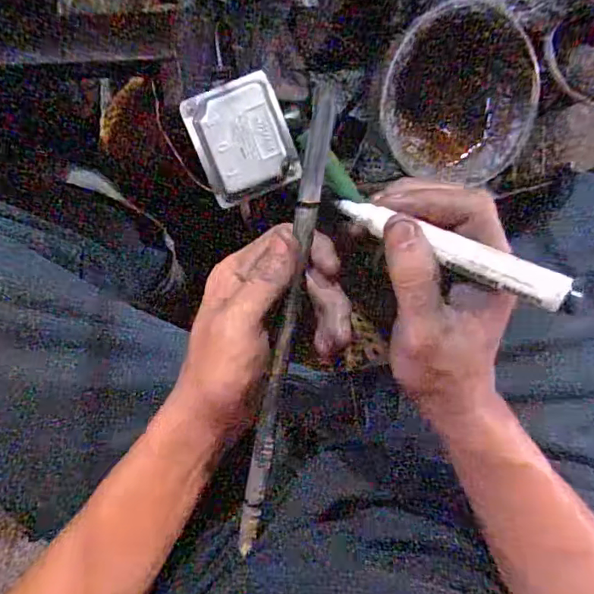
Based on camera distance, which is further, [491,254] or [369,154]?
[369,154]

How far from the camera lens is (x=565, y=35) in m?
0.407

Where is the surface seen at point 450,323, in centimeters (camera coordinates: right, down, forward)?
(7.6, 1.3, 26.1)

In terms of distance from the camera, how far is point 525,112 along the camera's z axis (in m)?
0.397

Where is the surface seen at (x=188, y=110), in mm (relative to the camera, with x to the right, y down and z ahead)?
(-83, -143, 398)

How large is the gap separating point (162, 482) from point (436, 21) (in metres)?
0.360

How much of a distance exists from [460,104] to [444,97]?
0.015 metres

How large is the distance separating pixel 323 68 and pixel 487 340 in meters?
0.262

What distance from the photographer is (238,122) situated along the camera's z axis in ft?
1.265

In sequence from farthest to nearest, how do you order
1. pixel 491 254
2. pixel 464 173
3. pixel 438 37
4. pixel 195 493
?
pixel 464 173
pixel 438 37
pixel 195 493
pixel 491 254

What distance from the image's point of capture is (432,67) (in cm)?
38.7

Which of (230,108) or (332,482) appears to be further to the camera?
(230,108)

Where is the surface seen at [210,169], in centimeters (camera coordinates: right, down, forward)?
(-6.7, -9.9, 40.2)

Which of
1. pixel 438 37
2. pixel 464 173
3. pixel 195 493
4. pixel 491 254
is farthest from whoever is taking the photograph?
pixel 464 173

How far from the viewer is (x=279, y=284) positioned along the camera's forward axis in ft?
0.926

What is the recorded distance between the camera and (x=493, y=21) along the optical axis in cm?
37.8

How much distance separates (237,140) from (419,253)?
197mm

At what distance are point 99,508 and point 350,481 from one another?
15.4 centimetres

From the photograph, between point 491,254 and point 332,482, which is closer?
point 491,254

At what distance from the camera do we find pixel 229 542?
33.0cm

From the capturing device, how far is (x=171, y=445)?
12.35 inches

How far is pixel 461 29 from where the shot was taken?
0.376 meters
